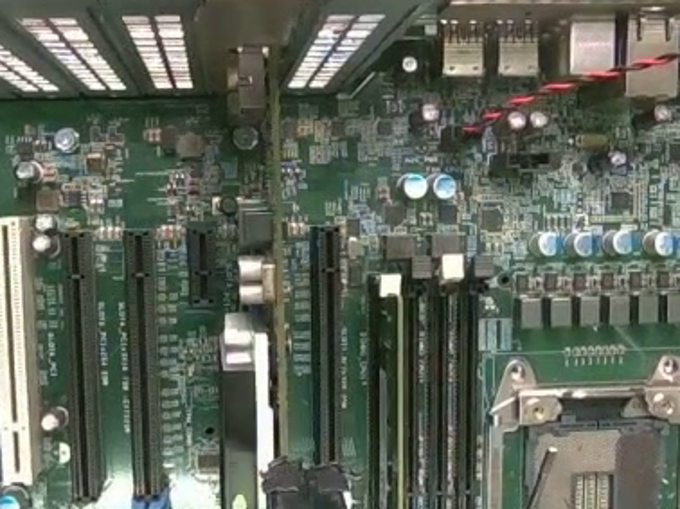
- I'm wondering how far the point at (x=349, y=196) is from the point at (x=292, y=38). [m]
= 0.083
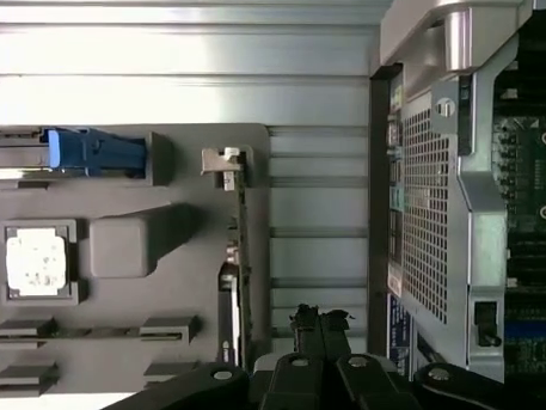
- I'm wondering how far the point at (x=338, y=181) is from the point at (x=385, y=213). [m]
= 0.044
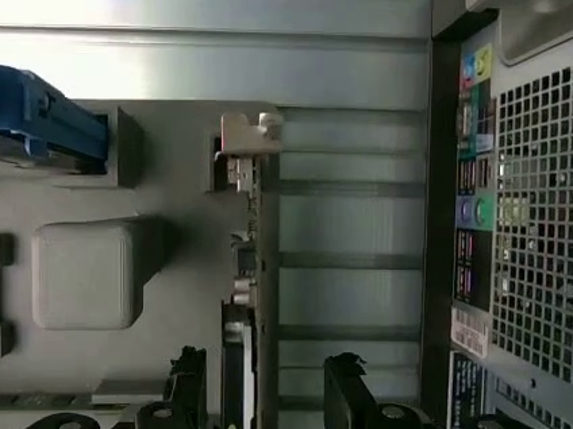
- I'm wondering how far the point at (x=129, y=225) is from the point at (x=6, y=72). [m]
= 0.051
